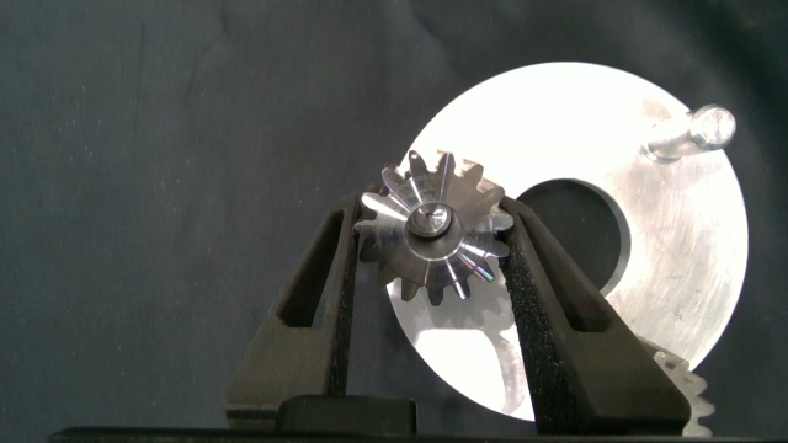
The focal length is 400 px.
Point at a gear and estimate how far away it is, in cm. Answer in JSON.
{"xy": [436, 223], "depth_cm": 10.6}
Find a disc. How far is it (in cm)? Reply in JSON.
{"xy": [550, 123], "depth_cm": 15.0}
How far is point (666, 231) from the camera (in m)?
0.149
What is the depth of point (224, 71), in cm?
16.0
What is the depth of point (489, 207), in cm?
10.6
